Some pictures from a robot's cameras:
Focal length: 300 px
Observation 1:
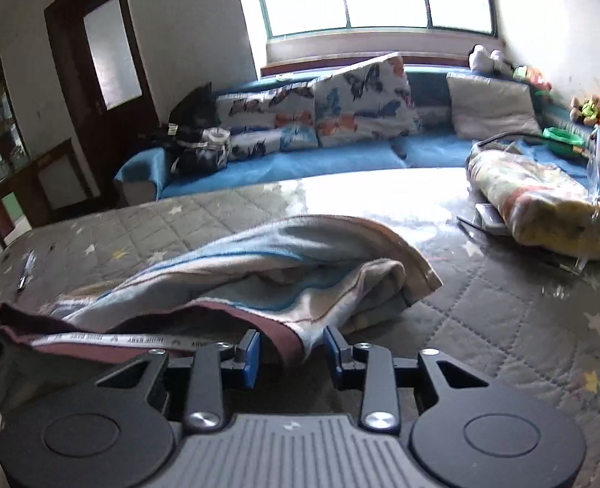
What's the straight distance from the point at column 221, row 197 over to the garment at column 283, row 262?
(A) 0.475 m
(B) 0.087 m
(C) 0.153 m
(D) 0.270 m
(D)

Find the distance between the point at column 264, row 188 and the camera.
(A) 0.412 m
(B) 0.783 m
(A)

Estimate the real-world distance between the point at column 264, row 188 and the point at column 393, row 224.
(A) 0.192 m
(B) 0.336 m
(A)

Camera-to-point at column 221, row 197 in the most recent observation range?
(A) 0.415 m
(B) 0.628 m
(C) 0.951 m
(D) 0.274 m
(A)

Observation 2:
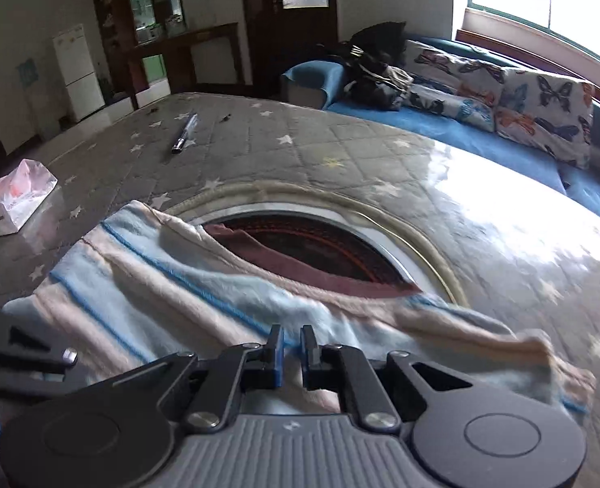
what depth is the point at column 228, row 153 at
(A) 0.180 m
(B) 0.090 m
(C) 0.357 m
(C)

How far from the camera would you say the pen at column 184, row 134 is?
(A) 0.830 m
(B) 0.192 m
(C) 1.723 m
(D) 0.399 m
(D)

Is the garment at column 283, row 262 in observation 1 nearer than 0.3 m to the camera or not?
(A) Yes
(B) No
(A)

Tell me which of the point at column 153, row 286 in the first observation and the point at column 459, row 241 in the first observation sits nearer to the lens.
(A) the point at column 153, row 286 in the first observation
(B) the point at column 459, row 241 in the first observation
(A)

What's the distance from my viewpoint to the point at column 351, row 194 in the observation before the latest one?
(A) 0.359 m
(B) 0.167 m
(A)

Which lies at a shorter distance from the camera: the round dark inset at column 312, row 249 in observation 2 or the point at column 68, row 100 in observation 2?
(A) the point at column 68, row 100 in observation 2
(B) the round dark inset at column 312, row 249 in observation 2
(B)

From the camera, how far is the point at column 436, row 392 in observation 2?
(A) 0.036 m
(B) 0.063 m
(B)

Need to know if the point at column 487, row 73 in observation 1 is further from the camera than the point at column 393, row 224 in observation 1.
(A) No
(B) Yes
(B)

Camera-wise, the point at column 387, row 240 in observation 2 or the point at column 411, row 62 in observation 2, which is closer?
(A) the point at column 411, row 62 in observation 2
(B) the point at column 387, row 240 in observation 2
(B)

